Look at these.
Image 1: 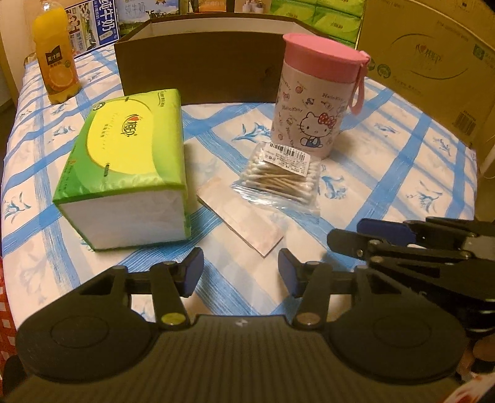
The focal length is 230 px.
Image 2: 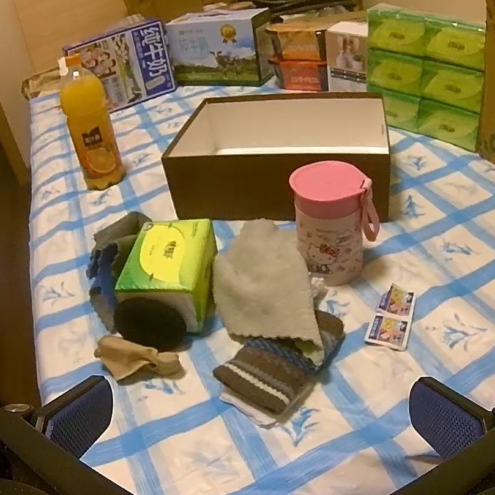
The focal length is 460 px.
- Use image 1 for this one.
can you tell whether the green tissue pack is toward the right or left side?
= left
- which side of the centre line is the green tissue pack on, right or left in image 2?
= left
